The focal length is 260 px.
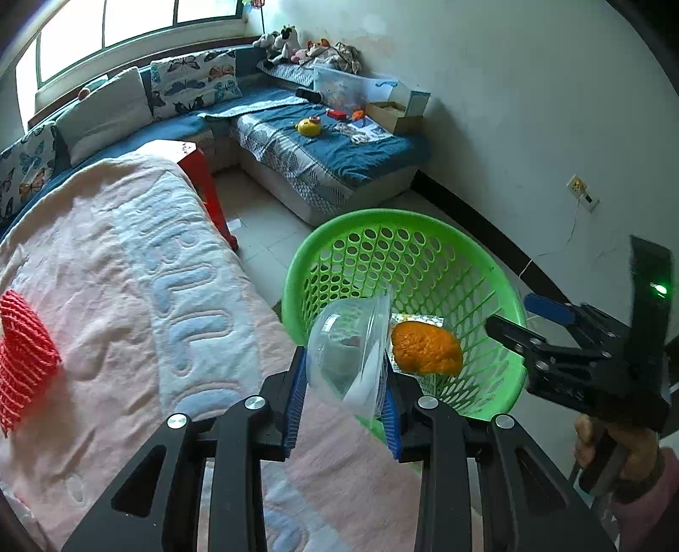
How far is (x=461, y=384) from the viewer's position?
11.41 inches

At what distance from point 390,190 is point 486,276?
107.5 centimetres

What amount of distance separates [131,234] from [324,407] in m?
0.234

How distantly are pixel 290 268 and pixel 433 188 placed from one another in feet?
4.638

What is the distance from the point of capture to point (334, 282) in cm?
30.5

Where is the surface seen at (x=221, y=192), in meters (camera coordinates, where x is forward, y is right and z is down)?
(1.195, -0.608, -0.501)

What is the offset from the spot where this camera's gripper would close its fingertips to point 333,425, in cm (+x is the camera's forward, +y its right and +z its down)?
(1.2, -0.3, 4.7)

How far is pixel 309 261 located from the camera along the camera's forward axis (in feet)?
0.830

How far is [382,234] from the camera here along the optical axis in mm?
326

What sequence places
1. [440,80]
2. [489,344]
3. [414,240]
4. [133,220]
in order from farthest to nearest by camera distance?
[440,80] → [414,240] → [489,344] → [133,220]

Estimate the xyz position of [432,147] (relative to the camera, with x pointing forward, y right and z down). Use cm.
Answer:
(124.3, 52.4, -78.9)

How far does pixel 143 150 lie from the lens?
587 mm

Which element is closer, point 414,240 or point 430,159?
point 414,240

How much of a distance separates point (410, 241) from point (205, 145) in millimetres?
1226

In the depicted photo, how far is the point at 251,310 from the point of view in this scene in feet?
0.580

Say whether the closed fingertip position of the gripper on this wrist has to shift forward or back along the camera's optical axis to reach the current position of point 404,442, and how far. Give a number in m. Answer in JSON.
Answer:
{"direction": "back", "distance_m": 0.067}

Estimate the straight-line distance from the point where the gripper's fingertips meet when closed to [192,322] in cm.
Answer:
10.7

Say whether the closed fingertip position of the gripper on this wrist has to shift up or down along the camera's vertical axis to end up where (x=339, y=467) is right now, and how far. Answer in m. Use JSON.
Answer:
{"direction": "down", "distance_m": 0.069}

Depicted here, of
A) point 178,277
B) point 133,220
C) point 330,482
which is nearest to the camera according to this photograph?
point 330,482

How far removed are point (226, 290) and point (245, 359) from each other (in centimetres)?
5.6

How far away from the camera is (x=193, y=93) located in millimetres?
1081

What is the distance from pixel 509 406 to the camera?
0.613ft

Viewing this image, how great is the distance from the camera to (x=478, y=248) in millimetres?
303

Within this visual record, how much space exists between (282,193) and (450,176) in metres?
0.914

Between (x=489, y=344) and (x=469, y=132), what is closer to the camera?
(x=489, y=344)

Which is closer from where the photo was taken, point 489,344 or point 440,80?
point 489,344

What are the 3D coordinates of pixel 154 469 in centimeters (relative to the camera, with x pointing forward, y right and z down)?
(4.4, -5.0, 4.9)
